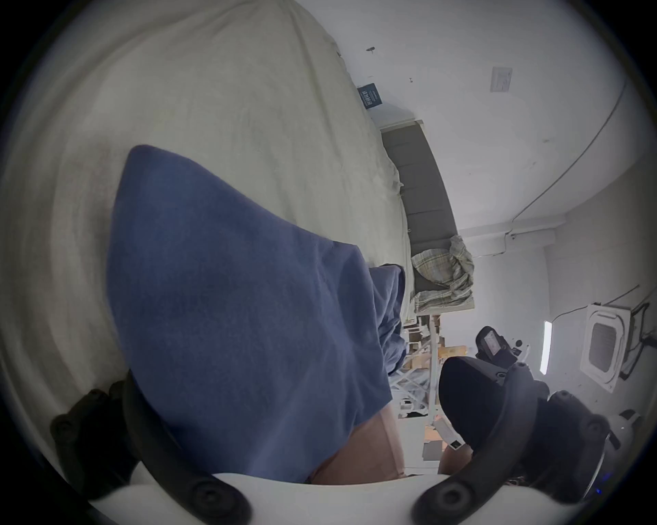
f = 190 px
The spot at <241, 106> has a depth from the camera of nine centimetres.
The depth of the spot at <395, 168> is ninety-five centimetres.
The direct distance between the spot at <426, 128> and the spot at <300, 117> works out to one hundred forty-five centimetres.
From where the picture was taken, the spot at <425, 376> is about one hundred forty-four centimetres away.
